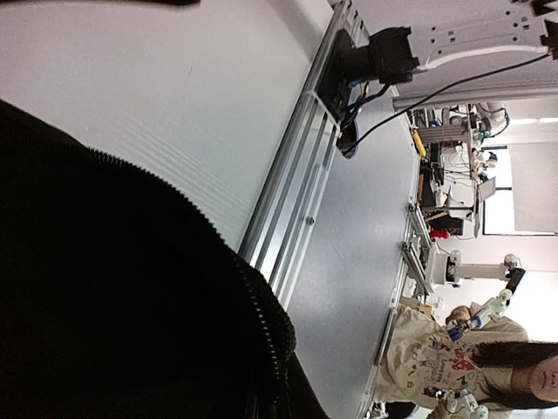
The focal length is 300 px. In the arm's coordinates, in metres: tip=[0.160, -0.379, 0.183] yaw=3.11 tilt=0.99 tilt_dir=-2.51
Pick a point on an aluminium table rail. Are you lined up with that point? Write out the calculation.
Aluminium table rail: pixel (292, 192)
Spot straight below the gripper: (105, 283)
Gap right in the image ≈ 0.225 m
Gap up in the image ≈ 0.093 m
Image right, in the arm's axes = (cos(yaw), sin(yaw)) = (cos(3.11), sin(3.11)) = (-1.000, 0.032)
Image up, in the arm's axes = (-sin(yaw), cos(yaw)) = (-0.032, -1.000)
Move = gap right × image right + gap up × image up = 0.225 × (-1.000, 0.032) + 0.093 × (-0.032, -1.000) = (-0.228, -0.086) m
Target = tip + move = (0.160, -0.379) + (-0.228, -0.086) = (-0.068, -0.465) m
Distance to move = √((-0.228)² + (-0.086)²) = 0.244 m
Lined up (within 0.02 m)? 0.244 ≥ 0.02, so no
